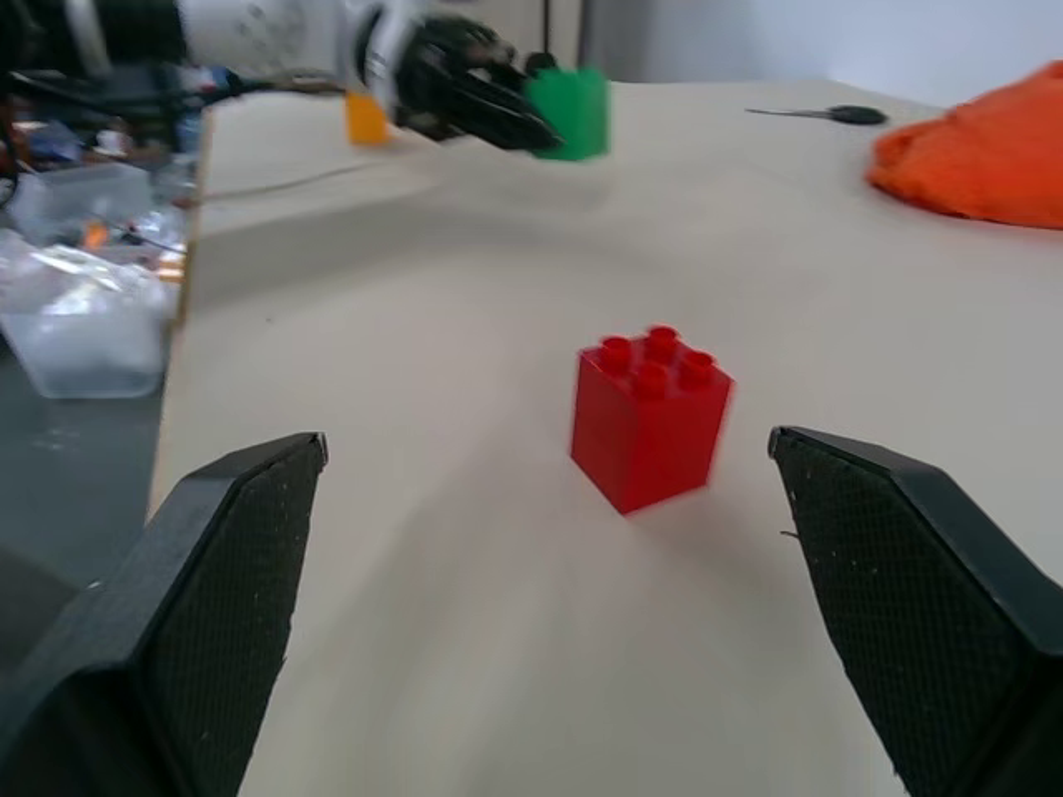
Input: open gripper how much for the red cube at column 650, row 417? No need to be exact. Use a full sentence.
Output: The estimated width of the red cube at column 650, row 417 is 0.04 m.
